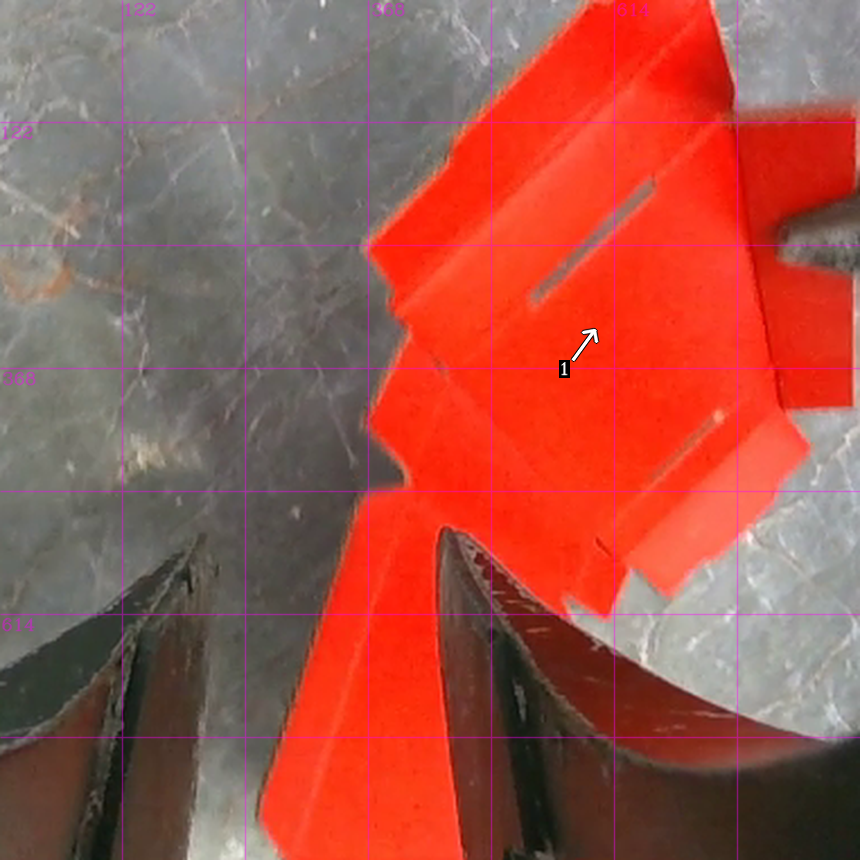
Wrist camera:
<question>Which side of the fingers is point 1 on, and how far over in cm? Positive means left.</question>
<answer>-6.4</answer>
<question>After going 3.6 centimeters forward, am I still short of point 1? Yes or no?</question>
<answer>Yes.</answer>
